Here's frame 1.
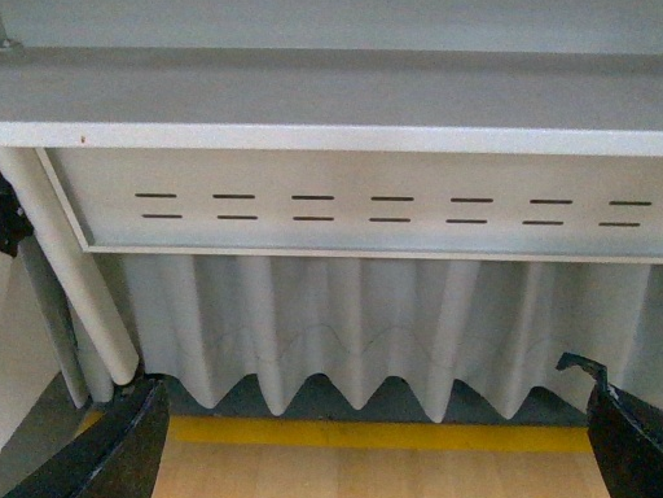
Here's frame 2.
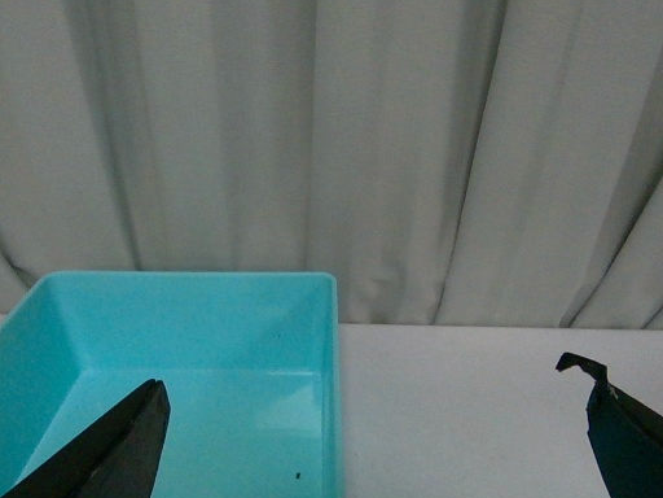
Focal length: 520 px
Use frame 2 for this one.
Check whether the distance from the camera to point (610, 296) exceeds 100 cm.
no

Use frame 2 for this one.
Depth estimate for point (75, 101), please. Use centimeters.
38.9 cm

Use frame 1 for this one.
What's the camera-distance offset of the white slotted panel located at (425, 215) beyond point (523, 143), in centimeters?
18.6 cm

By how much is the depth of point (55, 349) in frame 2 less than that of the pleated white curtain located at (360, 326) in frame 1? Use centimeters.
27.9 cm

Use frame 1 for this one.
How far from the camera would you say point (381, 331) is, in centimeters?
72.1 cm

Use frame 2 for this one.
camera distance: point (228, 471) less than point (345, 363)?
yes

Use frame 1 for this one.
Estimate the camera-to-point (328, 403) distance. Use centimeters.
81.7 cm

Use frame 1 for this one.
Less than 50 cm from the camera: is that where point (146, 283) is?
no

